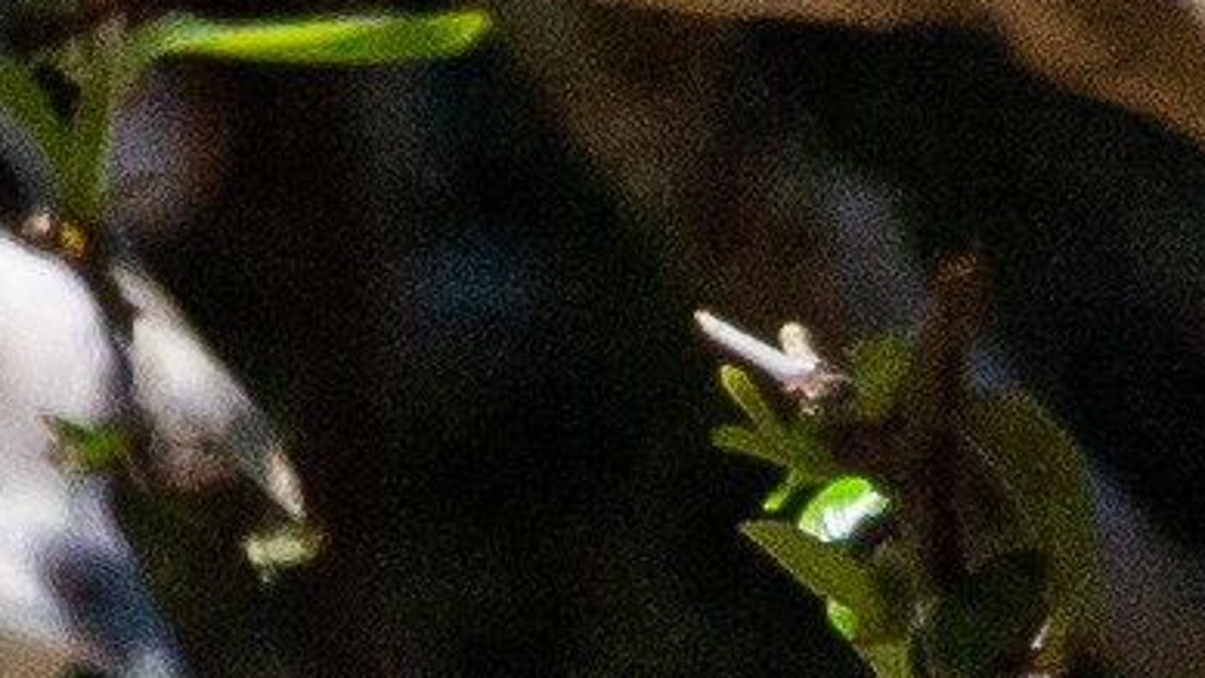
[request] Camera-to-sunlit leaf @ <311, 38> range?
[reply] 65.8 centimetres
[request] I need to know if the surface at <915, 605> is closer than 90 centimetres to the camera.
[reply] yes
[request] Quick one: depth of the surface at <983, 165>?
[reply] 95.1 centimetres
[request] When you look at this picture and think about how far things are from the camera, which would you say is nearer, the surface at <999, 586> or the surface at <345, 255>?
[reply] the surface at <999, 586>
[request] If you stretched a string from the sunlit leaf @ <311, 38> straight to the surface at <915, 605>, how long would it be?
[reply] 11.7 centimetres
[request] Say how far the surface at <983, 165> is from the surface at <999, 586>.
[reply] 40.0 centimetres
